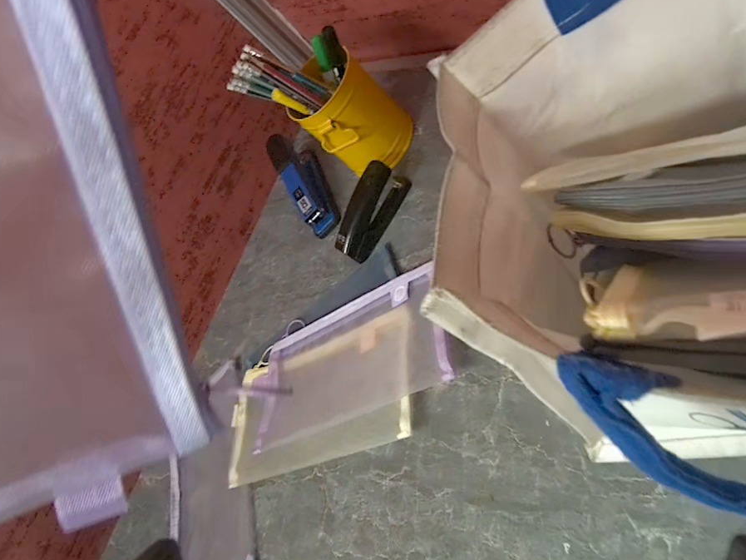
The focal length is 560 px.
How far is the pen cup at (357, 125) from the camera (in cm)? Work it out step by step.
Actual size: about 10.5 cm
Edge pixels: (331, 97), (395, 166)
Size in pixels = sqrt((395 - 331)^2 + (166 - 97)^2) = 94 px
Depth = focal length * actual size / size in pixels = 560 * 10.5 / 94 = 62.6 cm
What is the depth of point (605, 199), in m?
0.289
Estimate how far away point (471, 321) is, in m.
0.231
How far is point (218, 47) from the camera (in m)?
0.775
